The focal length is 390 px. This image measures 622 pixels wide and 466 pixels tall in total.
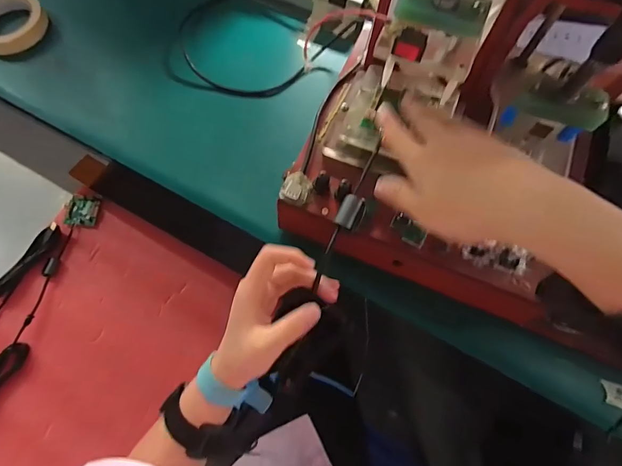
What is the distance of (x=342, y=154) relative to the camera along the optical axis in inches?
15.33

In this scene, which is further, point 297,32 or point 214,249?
point 214,249

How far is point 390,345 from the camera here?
1.096 meters

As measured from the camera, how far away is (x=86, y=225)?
2.130ft

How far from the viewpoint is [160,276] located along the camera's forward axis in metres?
0.640

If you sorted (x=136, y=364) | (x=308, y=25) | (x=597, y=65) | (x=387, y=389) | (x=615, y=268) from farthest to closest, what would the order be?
(x=387, y=389) > (x=136, y=364) > (x=308, y=25) > (x=597, y=65) > (x=615, y=268)

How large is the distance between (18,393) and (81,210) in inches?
11.63

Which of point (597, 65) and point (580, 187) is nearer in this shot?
point (580, 187)

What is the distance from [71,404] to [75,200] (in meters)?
0.331

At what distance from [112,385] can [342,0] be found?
644 millimetres

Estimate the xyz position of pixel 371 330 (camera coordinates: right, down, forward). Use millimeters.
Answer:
(158, 264, 1110)

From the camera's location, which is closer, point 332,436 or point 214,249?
point 332,436

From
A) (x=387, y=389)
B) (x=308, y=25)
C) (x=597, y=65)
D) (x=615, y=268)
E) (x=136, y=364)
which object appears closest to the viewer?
(x=615, y=268)

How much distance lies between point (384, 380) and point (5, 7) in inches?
43.51

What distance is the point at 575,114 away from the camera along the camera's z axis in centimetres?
31.6

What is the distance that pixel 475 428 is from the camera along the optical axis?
92.9cm

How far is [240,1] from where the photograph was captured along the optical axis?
55.3 centimetres

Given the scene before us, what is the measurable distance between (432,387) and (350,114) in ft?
2.754

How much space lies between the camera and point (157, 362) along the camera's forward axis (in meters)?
0.612

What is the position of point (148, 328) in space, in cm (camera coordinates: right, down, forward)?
(-26.0, 15.0, 61.1)

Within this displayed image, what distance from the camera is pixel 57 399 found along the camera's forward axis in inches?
22.07

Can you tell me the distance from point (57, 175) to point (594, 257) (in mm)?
1102

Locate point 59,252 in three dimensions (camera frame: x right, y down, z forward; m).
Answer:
(-0.425, 0.032, 0.627)
